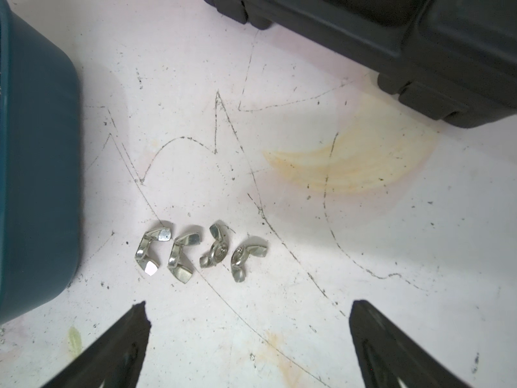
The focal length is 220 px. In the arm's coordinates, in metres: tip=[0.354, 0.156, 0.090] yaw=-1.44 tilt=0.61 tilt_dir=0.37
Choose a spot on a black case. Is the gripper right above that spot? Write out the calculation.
Black case: at (468, 58)
Going straight down, the gripper lands at: (265, 272)
Error right in the picture ~ 0.102 m
Error up in the picture ~ 0.109 m
Picture right, in the arm's axes = (cos(yaw), sin(yaw)) = (cos(-1.44), sin(-1.44)) = (0.130, -0.991)
Picture up, in the arm's axes = (-sin(yaw), cos(yaw)) = (0.991, 0.130)
Move = error right * picture right + error up * picture up = 0.102 * (0.130, -0.991) + 0.109 * (0.991, 0.130) = (0.121, -0.087) m
New position = tip + move = (0.354, 0.156) + (0.121, -0.087) = (0.475, 0.069) m
Length of the move = sqrt(0.121**2 + (-0.087)**2) = 0.149 m
Lined up (within 0.02 m)? 0.149 >= 0.02, so no
